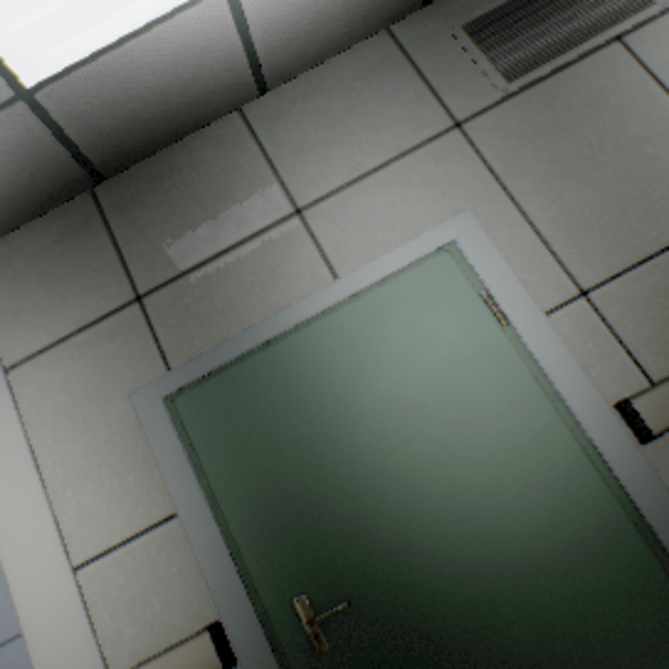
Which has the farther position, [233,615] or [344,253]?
[344,253]

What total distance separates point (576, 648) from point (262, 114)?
8.93 ft

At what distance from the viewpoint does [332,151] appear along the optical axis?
402 centimetres

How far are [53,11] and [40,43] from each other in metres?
0.17

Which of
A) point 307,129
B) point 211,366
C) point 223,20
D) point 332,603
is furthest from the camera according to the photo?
point 307,129

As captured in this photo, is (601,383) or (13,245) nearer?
(601,383)

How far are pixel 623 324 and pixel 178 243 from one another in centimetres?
209

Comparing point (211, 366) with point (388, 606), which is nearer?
point (388, 606)

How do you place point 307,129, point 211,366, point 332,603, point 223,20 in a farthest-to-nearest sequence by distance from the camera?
point 307,129
point 211,366
point 332,603
point 223,20

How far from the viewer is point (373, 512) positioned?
12.0ft

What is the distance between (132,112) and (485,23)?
1.92 metres

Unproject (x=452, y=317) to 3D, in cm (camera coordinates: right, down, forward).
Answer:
(52, -11, 379)

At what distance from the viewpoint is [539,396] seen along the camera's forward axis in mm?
3701

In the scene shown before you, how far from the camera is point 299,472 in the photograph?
12.1ft

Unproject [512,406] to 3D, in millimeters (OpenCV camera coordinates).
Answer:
(735, 272, 3700)

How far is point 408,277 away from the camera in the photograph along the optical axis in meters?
3.85

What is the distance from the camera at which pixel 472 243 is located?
385 centimetres

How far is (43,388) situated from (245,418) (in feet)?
3.40

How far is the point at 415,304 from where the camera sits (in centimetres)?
382

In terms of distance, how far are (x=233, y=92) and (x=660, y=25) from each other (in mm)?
2168

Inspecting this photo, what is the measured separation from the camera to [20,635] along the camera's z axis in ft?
12.0

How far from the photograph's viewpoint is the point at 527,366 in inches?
147

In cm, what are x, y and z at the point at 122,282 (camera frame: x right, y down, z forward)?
(-110, -27, 396)
